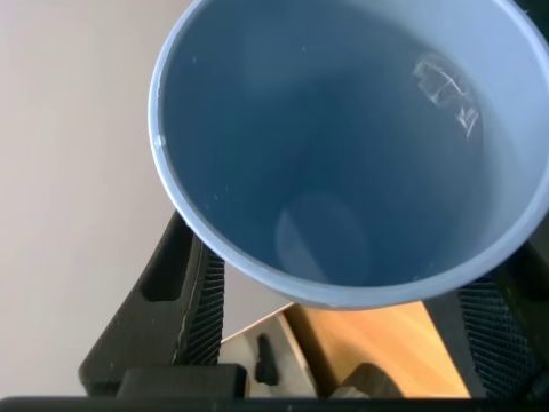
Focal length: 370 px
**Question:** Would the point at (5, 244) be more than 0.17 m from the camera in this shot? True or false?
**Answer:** True

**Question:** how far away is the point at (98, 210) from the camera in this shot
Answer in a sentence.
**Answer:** It's about 0.310 m away.

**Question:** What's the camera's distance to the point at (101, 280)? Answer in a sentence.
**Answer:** I'd say 0.307 m.

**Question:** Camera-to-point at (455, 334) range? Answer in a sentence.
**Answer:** Its depth is about 0.291 m.

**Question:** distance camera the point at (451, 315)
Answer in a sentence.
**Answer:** The point at (451, 315) sits about 0.287 m away.

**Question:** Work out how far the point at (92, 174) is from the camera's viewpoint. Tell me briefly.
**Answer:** Close to 0.310 m.

